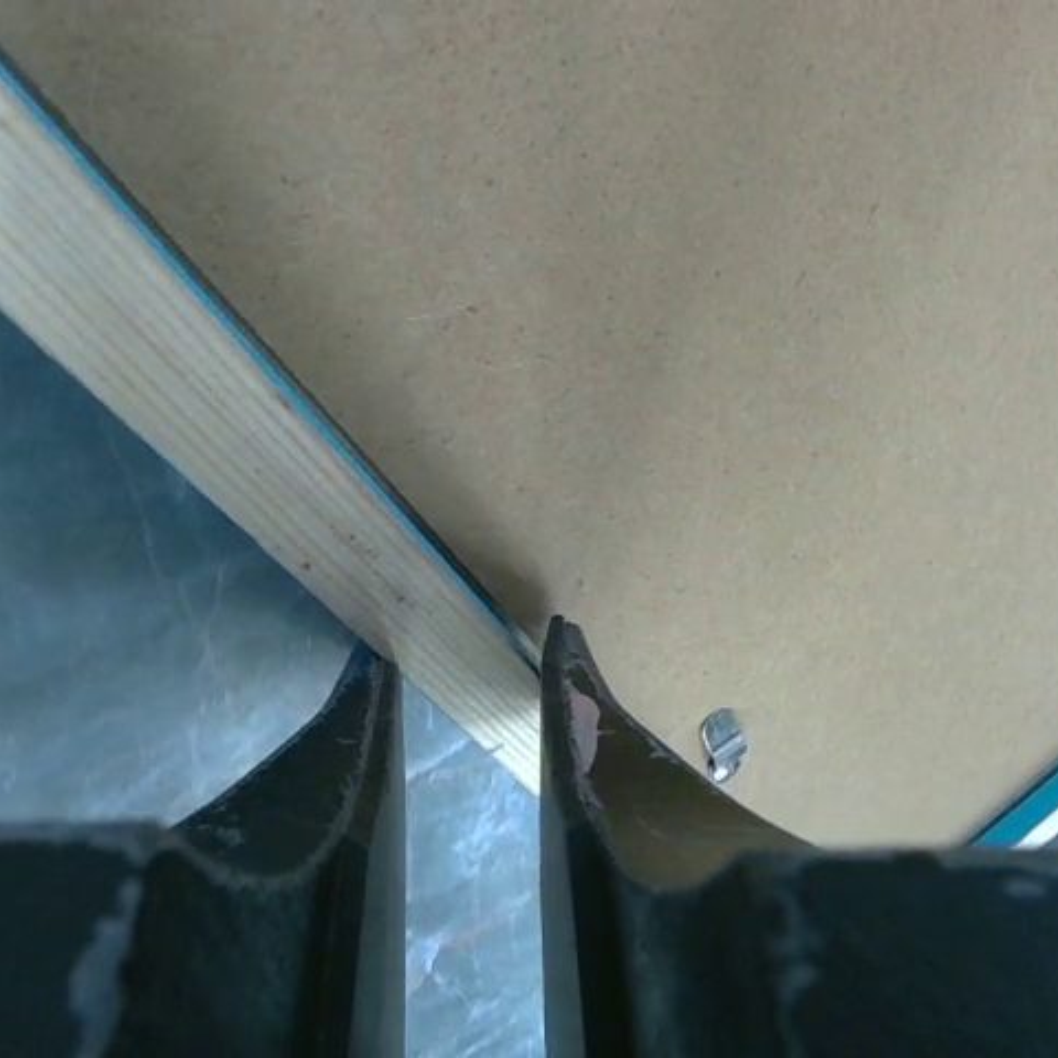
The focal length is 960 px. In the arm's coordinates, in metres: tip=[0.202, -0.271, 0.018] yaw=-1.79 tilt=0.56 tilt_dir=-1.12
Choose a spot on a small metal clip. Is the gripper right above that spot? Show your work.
Small metal clip: pixel (724, 739)
Spot straight below the gripper: (477, 650)
Error right in the image ≈ 0.056 m
Error up in the image ≈ -0.045 m
Image right, in the arm's axes = (cos(yaw), sin(yaw)) = (cos(-1.79), sin(-1.79)) = (-0.217, -0.976)
Image up, in the arm's axes = (-sin(yaw), cos(yaw)) = (0.976, -0.217)
Move = error right · image right + error up · image up = 0.056 · (-0.217, -0.976) + (-0.045) · (0.976, -0.217) = (-0.056, -0.045) m
Goal = tip + move = (0.202, -0.271) + (-0.056, -0.045) = (0.146, -0.316) m
Length of the move = √((-0.056)² + (-0.045)²) = 0.072 m
Lined up (within 0.02 m)? 0.072 ≥ 0.02, so no
